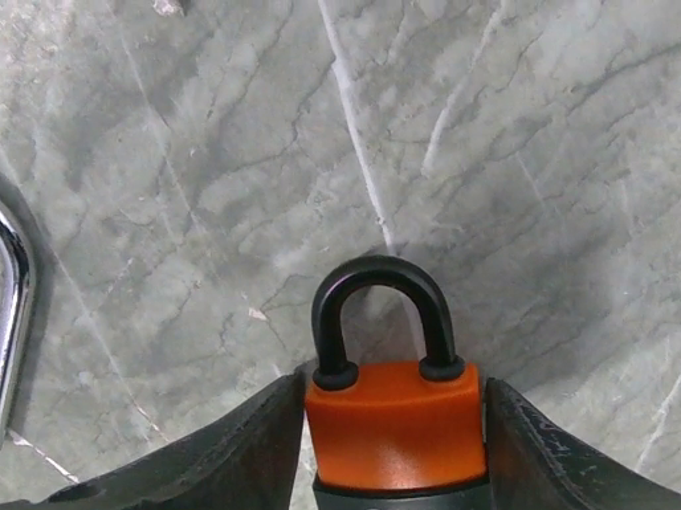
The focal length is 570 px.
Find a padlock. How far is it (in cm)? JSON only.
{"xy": [392, 411], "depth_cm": 13.1}
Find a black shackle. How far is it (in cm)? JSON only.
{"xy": [374, 270], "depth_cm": 12.8}
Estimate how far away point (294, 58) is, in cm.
11.2
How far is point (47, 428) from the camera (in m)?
0.160
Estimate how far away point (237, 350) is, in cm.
14.6
